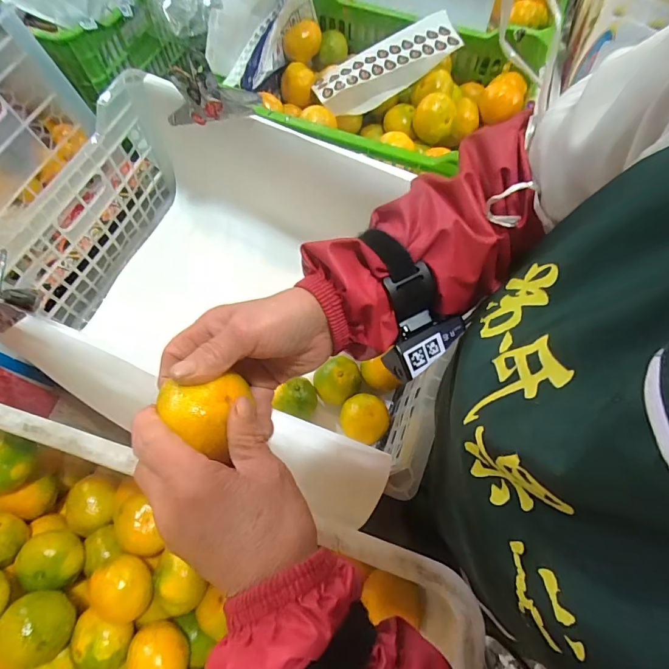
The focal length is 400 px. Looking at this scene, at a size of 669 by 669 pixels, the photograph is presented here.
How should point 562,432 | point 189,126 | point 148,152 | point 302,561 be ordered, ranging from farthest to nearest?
point 148,152, point 189,126, point 302,561, point 562,432

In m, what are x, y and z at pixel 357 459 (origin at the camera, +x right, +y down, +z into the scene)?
(0.020, 0.110, 0.349)

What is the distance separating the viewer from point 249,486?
0.215 metres

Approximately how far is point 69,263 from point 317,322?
0.454 m

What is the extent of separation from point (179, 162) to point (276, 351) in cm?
50.1

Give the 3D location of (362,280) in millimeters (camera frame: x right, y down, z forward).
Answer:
(20, -38, 279)

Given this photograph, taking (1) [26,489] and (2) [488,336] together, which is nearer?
(2) [488,336]

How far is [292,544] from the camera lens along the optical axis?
0.202 metres

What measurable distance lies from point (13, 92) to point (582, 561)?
0.837m

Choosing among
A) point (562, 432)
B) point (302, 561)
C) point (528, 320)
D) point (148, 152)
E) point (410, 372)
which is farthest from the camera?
point (148, 152)

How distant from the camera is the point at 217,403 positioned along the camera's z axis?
0.830 ft

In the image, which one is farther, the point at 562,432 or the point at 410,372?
the point at 410,372

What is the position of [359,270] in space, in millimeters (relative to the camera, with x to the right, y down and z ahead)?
(17, -45, 281)

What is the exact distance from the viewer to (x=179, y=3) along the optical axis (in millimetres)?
681

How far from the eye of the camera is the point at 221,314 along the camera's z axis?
277mm

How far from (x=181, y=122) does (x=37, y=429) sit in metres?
0.443

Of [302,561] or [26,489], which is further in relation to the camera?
[26,489]

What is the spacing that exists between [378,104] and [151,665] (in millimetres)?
762

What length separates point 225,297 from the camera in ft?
2.489

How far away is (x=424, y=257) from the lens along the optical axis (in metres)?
0.295

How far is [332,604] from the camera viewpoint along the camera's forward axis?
0.191m

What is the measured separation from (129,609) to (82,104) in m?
0.734

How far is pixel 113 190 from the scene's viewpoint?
0.564 metres
